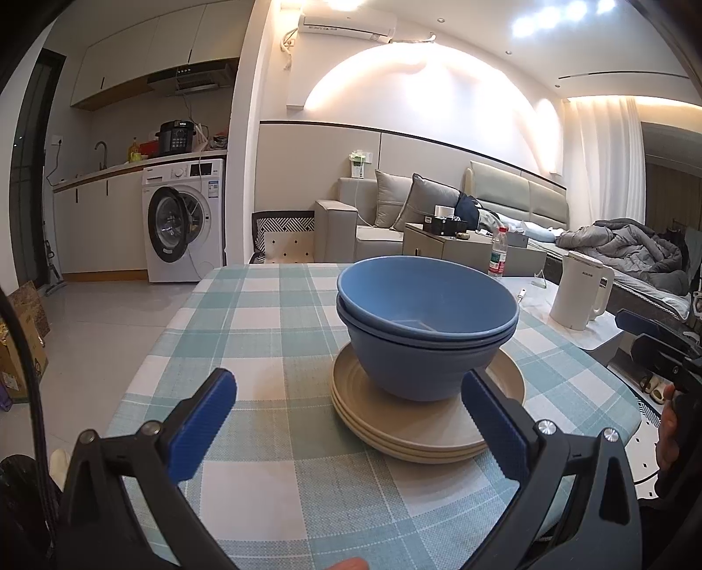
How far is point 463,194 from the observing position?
6.139 feet

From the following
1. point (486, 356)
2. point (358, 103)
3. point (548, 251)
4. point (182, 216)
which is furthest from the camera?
point (358, 103)

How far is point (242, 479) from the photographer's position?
157 mm

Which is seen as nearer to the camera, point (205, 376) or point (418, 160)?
point (205, 376)

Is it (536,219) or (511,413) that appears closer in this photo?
(511,413)

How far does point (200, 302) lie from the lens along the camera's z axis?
0.440 metres

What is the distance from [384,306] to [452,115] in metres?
2.691

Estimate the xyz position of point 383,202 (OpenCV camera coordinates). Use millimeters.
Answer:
(272, -686, 2002)

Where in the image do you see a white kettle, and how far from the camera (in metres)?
[579, 289], 0.588 metres

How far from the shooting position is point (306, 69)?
66.13 inches

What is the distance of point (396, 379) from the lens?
0.650ft

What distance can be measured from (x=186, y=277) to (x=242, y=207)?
24.31 inches

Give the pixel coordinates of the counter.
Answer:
[130, 172]

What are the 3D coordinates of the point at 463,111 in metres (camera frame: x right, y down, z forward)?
(1.162, -1.812, 2.087)

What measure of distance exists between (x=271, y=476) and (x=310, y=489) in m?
0.032

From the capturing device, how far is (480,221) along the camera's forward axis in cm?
172.9

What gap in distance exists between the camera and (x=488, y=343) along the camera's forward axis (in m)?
0.165

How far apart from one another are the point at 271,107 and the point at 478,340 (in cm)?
239.8

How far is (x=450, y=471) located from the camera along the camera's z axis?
0.177 metres
